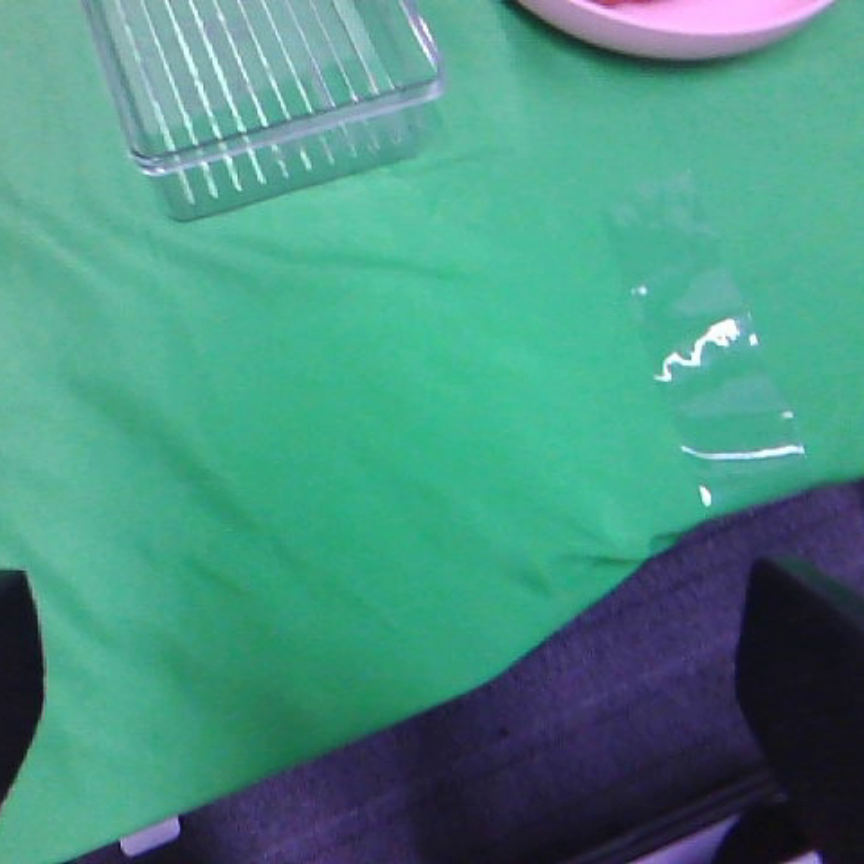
To line the gripper up with the pink plate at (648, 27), it needs to move one hundred twenty-one millimetres to the right.
From the lens, the pink plate is about four hundred five millimetres away.
To point straight at the pink plate, the robot's hand shifts in its camera picture up.
